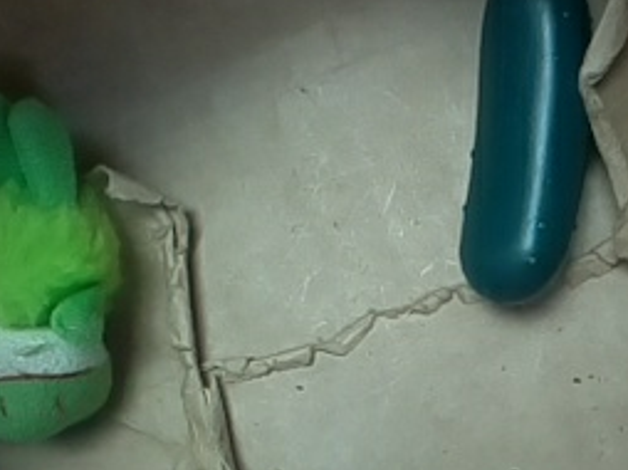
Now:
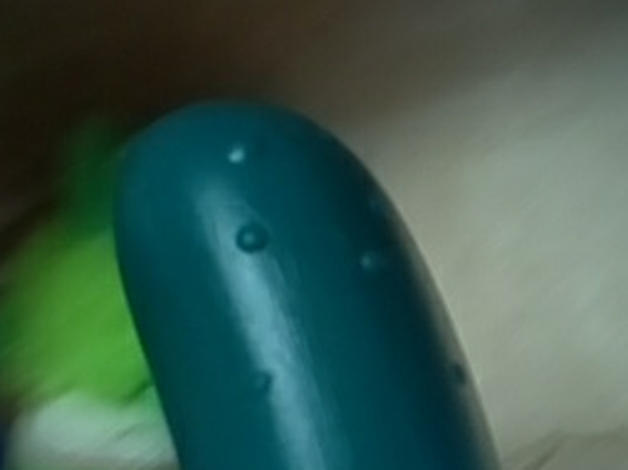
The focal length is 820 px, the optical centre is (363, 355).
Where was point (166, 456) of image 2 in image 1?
[72, 367]
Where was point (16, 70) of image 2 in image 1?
out of view
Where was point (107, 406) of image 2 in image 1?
[18, 330]
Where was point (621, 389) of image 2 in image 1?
[419, 269]
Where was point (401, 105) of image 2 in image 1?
[226, 62]
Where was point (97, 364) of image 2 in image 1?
[9, 296]
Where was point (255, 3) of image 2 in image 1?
out of view
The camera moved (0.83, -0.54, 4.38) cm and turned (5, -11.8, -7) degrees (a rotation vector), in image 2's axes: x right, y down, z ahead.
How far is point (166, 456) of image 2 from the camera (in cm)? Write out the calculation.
Match in image 1: (72, 367)
Lens distortion: small
Corrected for the turn = (72, 367) rotated by (-5, 11.8, 7) degrees = (247, 413)
Shift in x = 247 − 166 = 81 px
Pixels from centre = 247 − 363 = -116 px
Depth = (focal length × move right − pixels from centre × move ahead) ÷ shift = (820 × 0.83 − (-116) × 4.38) ÷ 81 = (680.6 − (-508.08)) ÷ 81 = 1188.68 ÷ 81 = 14.7 cm
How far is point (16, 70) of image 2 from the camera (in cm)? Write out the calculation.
Match in image 1: out of view, so can't triangulate
Estimated depth ≈ 13.9 cm
